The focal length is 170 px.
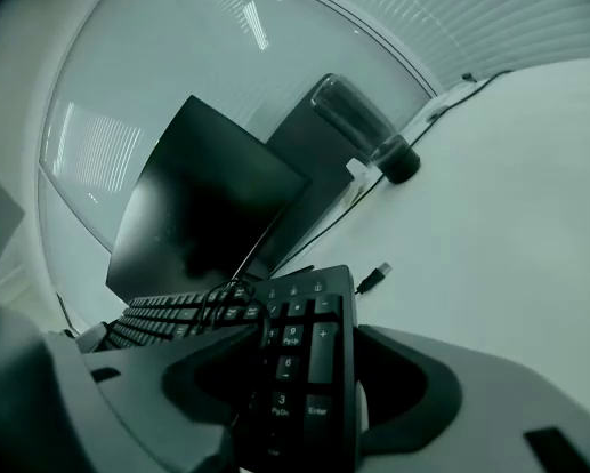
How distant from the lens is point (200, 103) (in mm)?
325

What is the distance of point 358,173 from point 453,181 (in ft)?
0.95

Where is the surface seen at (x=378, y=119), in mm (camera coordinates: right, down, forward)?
(127, -183, 222)

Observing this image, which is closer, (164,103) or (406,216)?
(406,216)

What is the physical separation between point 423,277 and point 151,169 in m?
0.56

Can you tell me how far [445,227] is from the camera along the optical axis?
14.9 centimetres

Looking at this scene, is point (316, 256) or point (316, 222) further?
point (316, 222)

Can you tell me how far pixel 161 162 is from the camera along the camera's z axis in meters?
0.34

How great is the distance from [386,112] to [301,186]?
0.35 meters

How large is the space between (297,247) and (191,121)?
437 mm

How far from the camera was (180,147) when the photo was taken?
342mm

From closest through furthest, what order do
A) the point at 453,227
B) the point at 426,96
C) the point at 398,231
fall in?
1. the point at 453,227
2. the point at 398,231
3. the point at 426,96

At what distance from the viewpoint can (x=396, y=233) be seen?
21.3cm

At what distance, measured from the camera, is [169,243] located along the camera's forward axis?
0.39m

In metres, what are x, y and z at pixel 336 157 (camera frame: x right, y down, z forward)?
(0.108, -0.213, 0.430)

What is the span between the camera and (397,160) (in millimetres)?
244

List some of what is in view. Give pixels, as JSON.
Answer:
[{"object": "keyboard", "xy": [298, 361]}]

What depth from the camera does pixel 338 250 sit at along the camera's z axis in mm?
320
